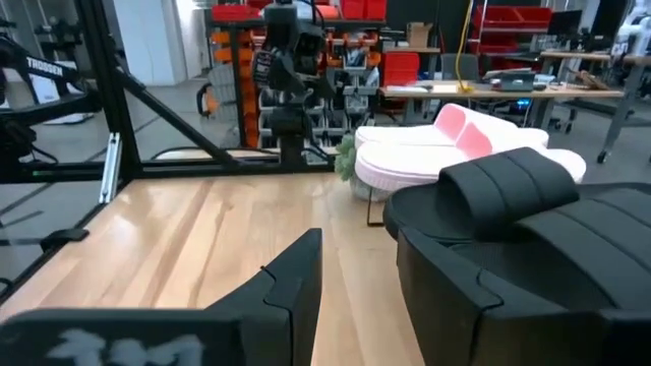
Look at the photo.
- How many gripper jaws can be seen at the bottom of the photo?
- There are two gripper jaws.
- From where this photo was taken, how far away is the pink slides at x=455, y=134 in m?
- about 0.42 m
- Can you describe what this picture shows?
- A gripper's dark jaws reach over a wooden tabletop with black slides and pink slides on it, in a workshop with robot arms, desks and red bins behind.
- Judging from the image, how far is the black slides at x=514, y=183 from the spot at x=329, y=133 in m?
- about 2.14 m
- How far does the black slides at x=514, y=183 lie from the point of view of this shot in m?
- about 0.23 m
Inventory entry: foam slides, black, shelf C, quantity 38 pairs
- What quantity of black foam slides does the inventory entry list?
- The entry lists 38 pairs of black foam slides.
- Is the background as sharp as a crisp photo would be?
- No, it's somewhat blurry.
